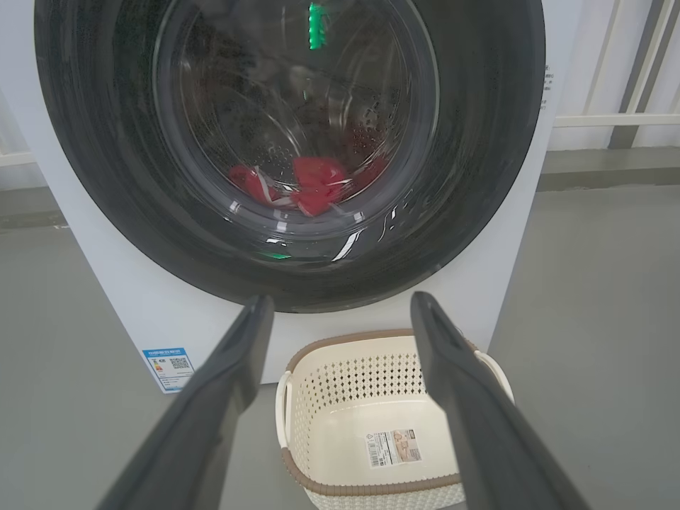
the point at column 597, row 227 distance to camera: 110.7 cm
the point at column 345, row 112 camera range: 46.9 cm
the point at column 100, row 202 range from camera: 39.2 cm
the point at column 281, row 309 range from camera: 48.8 cm
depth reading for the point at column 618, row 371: 64.1 cm
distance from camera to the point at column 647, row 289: 83.8 cm
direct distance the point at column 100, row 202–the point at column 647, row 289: 115.1 cm
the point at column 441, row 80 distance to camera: 36.6 cm
